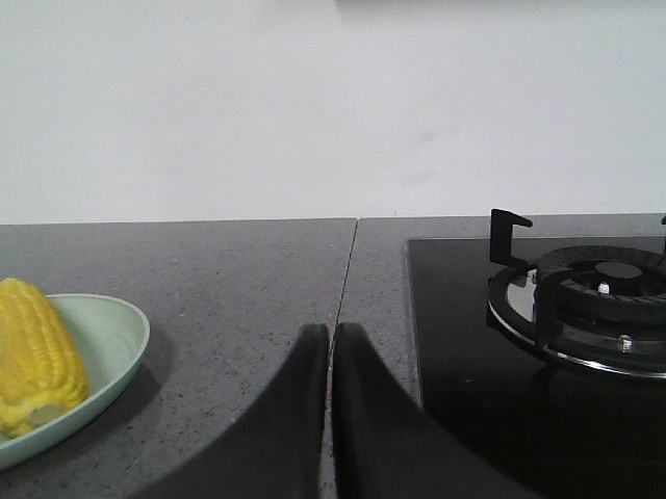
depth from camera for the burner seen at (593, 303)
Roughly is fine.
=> The range from the camera to the burner seen at (593, 303) is 14in.
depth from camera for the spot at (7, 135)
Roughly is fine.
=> The range from the camera to the spot at (7, 135) is 26in.
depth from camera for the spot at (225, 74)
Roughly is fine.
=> The range from the camera to the spot at (225, 74) is 25in.
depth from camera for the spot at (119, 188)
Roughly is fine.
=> The range from the camera to the spot at (119, 188) is 28in.
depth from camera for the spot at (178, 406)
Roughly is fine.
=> The range from the camera to the spot at (178, 406) is 13in.
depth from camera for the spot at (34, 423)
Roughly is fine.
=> The range from the camera to the spot at (34, 423) is 11in.
